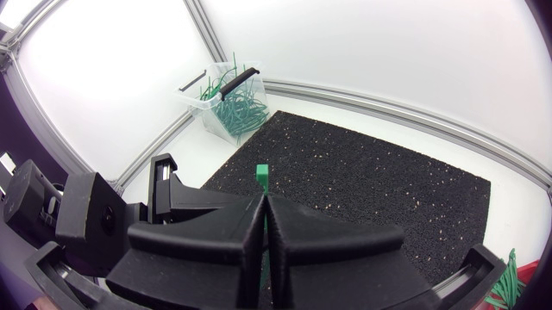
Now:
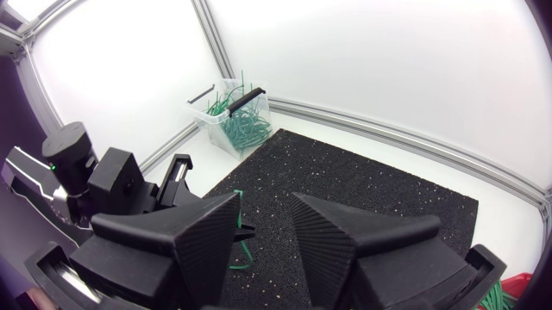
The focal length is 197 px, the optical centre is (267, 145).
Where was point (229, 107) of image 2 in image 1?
[221, 90]
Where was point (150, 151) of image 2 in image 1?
[145, 145]
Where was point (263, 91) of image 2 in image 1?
[257, 71]
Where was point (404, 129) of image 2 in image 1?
[410, 106]
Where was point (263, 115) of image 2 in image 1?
[259, 98]
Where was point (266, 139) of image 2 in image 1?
[263, 122]
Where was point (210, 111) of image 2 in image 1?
[203, 97]
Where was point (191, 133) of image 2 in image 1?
[186, 123]
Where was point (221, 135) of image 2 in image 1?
[215, 121]
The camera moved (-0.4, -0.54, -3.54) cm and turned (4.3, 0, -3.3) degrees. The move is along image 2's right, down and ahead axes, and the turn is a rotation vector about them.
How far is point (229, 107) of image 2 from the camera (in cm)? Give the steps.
In image 1: (221, 90)
Lens distortion: small
With the camera's turn undone = (221, 90) rotated by (-4.3, 0, 3.3) degrees = (225, 103)
Parallax in x = 225 - 229 = -4 px, too small to triangulate
Depth by eye ~ 44.7 cm
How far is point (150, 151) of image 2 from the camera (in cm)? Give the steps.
In image 1: (145, 145)
Lens distortion: too large to triangulate
Depth by eye ~ 70.7 cm
